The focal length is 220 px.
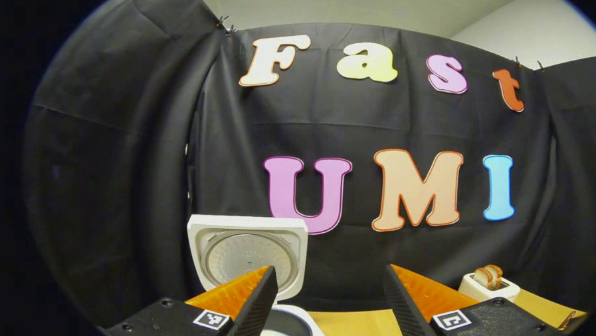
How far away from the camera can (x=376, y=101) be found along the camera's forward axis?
0.70 metres

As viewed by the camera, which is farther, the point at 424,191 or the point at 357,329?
the point at 424,191

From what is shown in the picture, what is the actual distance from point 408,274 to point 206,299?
0.13m

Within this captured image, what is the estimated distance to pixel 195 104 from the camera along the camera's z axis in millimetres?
735

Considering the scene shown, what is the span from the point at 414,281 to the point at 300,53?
940mm

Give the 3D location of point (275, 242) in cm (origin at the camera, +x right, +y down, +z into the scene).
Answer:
(-4.9, 16.4, 39.2)

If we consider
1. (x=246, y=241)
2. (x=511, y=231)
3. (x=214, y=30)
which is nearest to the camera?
(x=246, y=241)

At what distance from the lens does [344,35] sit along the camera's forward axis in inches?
30.24

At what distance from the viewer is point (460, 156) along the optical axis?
61.4 centimetres

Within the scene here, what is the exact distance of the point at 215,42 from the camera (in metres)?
0.81

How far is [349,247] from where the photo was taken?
67.2 centimetres

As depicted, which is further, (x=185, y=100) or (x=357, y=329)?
(x=185, y=100)

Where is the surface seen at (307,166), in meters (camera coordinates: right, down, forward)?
(0.034, -0.005, 0.734)

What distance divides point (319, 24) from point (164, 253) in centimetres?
123.2

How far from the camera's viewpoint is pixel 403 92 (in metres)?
0.69

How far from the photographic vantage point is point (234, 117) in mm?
790

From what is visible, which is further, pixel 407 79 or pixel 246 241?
pixel 407 79

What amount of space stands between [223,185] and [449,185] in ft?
2.68

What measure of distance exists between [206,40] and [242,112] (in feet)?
1.55

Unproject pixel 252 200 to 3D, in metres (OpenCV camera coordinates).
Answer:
(-0.168, 0.133, 0.757)

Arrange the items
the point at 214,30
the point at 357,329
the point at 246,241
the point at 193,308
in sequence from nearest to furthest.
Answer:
the point at 193,308
the point at 246,241
the point at 357,329
the point at 214,30

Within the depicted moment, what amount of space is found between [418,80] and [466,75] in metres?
0.28

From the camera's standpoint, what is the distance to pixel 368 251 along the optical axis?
657 mm
